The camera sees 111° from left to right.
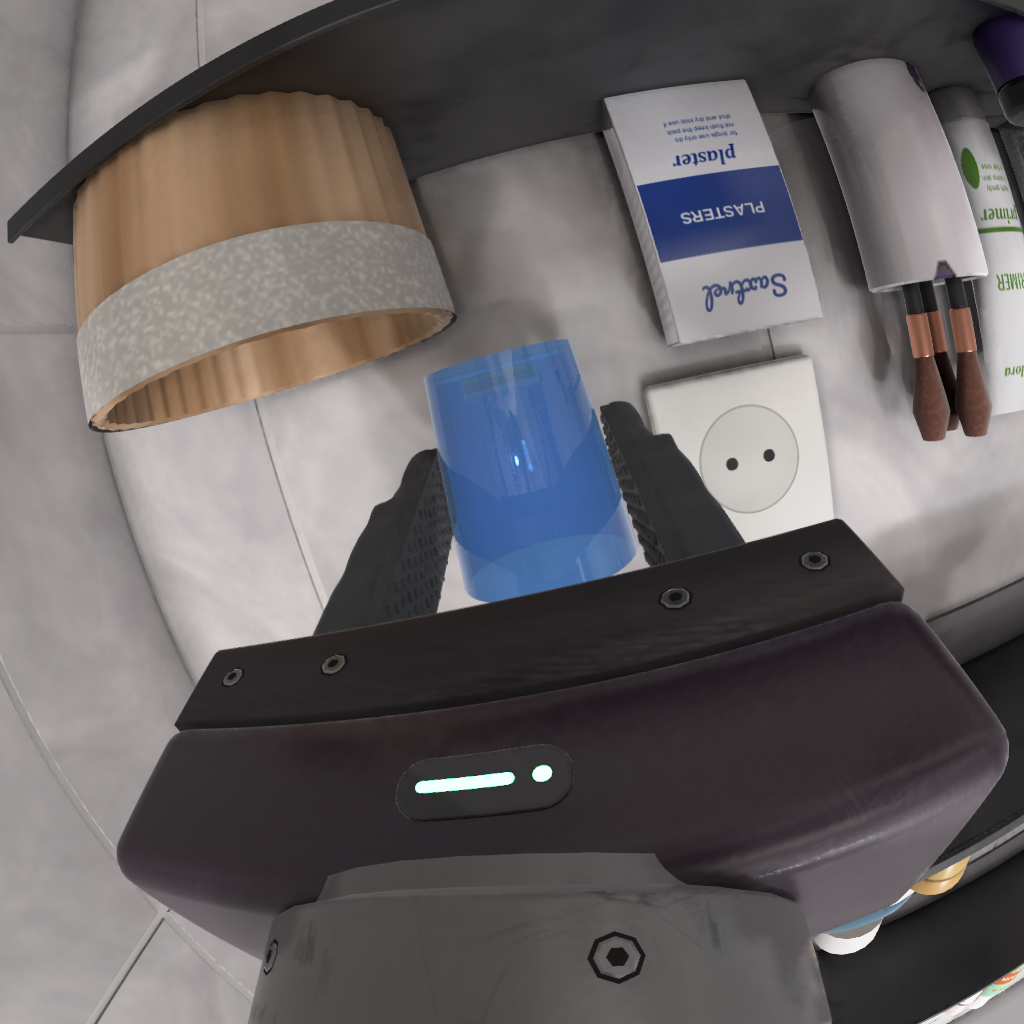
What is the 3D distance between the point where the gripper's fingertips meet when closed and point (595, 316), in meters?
0.084

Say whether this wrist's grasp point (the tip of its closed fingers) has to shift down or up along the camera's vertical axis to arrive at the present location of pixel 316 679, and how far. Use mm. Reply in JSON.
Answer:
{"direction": "down", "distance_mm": 44}

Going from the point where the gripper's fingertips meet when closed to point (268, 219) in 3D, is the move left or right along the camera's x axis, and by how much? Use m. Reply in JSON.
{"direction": "left", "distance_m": 0.071}

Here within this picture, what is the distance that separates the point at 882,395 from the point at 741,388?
86mm

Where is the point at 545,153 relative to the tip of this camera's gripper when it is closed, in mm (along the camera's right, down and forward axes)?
(10, -146, 21)

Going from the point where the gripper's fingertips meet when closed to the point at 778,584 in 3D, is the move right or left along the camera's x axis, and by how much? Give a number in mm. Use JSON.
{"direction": "right", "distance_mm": 30}

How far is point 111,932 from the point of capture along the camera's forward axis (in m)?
0.150

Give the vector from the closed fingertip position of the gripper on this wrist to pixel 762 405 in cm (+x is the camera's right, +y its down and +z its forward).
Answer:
(10.8, -2.9, 3.3)

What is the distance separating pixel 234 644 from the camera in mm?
280

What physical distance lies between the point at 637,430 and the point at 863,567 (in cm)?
9.3

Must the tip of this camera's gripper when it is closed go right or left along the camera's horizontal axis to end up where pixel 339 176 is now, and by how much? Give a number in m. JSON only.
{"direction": "left", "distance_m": 0.056}

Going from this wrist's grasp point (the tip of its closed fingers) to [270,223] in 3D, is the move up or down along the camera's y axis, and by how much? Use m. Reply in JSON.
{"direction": "up", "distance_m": 0.058}

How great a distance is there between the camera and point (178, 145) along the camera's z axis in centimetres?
10.3

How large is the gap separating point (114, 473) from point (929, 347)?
1.443 ft

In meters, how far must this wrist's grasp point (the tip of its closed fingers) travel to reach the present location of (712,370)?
0.106

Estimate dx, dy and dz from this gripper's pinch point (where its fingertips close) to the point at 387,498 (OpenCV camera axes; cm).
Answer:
(-6.5, 1.3, 6.6)

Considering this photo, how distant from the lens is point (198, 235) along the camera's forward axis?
110mm

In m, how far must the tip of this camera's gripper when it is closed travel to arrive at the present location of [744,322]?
0.101

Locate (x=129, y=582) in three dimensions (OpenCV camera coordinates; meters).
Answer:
(-0.229, 0.042, 0.257)

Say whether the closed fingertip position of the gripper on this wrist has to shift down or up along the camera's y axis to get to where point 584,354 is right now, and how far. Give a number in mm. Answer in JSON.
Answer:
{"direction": "up", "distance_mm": 51}
